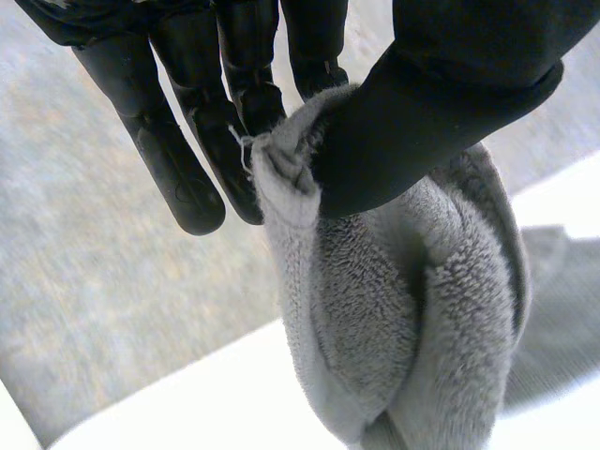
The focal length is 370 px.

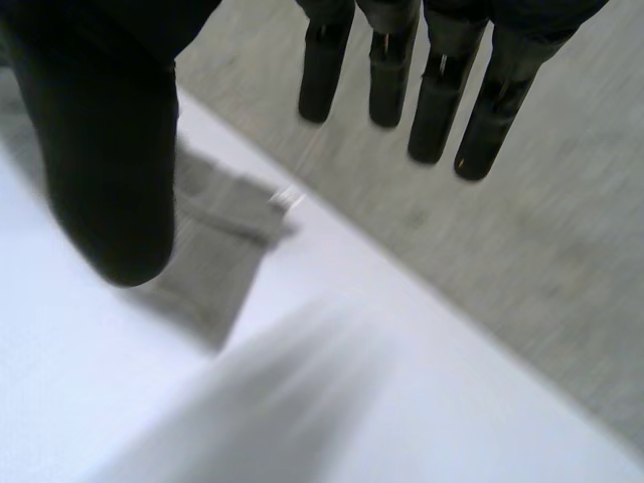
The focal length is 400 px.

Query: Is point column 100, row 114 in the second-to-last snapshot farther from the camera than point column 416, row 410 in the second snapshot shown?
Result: Yes.
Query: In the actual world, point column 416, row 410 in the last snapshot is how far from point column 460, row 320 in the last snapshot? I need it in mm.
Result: 184mm.
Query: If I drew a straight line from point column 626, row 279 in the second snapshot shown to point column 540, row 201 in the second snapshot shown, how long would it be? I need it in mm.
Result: 132mm.
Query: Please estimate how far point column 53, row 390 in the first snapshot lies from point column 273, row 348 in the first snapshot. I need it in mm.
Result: 311mm.
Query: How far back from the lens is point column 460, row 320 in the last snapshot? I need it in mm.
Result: 560mm.
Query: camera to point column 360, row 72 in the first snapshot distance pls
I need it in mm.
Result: 619mm.
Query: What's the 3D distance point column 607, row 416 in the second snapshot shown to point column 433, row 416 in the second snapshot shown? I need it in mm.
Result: 266mm.
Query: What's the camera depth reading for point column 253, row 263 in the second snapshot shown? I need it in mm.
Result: 469mm.
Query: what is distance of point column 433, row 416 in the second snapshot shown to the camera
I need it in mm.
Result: 421mm.
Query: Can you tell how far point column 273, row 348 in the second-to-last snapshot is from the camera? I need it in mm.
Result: 521mm.
